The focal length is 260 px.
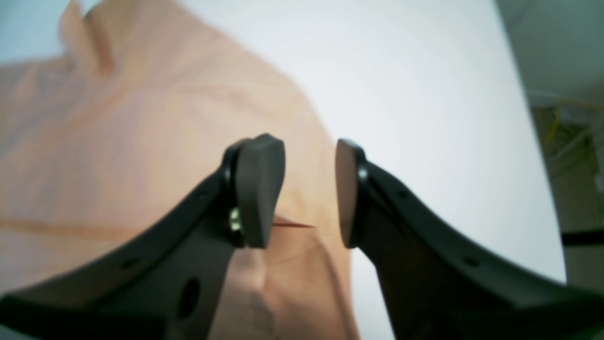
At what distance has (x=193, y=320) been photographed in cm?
7.0

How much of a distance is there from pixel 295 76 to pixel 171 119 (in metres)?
0.135

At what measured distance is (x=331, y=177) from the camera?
0.812 feet

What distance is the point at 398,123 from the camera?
0.270 meters

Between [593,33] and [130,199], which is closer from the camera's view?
[130,199]

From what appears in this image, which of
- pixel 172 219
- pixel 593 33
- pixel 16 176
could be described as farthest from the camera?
pixel 593 33

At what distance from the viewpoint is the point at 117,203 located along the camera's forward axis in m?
0.231

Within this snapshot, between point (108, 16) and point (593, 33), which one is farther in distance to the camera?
point (593, 33)

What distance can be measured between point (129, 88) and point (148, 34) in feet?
0.231

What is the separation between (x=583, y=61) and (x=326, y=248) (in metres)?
1.059

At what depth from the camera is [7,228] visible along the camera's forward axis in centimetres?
22.0

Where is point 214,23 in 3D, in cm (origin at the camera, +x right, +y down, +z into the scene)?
(-10.0, -16.9, 29.5)

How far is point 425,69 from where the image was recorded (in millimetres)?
291

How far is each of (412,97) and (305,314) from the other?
239mm

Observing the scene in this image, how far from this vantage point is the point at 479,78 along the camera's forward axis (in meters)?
0.291

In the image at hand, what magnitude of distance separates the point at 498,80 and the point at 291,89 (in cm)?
23.5

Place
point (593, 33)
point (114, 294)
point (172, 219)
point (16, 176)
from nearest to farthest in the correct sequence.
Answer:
point (114, 294) → point (172, 219) → point (16, 176) → point (593, 33)

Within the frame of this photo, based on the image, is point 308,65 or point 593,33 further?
point 593,33

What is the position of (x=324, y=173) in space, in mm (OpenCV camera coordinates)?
(21, 3, 248)

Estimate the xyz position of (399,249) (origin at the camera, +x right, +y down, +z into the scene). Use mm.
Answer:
(27, 22, 72)

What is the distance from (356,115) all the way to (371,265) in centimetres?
14.8

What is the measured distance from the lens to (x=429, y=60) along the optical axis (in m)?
0.295

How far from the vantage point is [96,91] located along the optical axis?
267 mm
